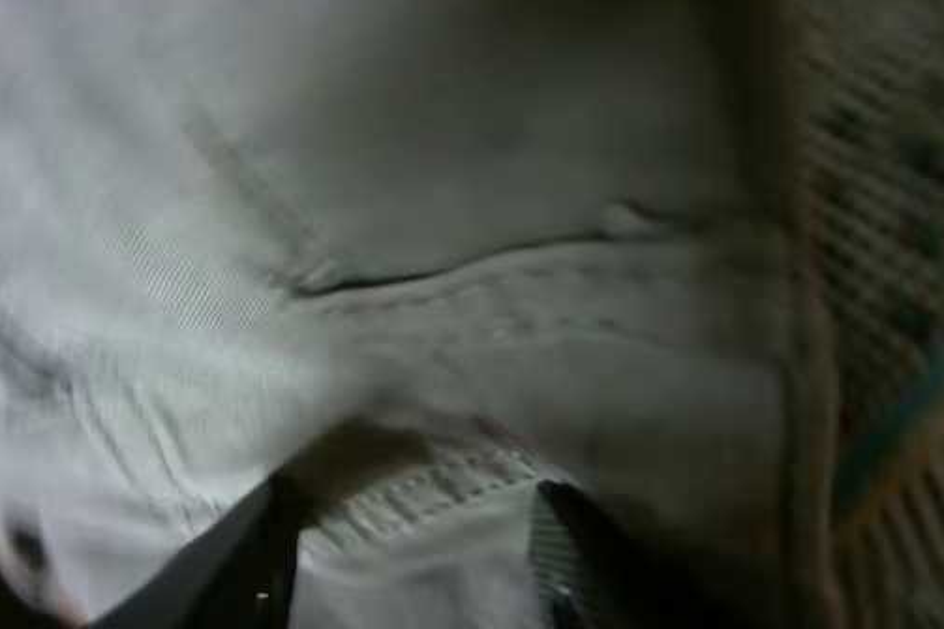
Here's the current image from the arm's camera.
**Work out where to send the fingers, relative to themselves, to reach the grey cloth at pixel (261, 184). (Unit: cm) No need to be exact. Use a full sentence.**
In the tool frame, the grey cloth at pixel (261, 184) is offset from the fingertips by 3 cm left, 4 cm up and 4 cm forward.

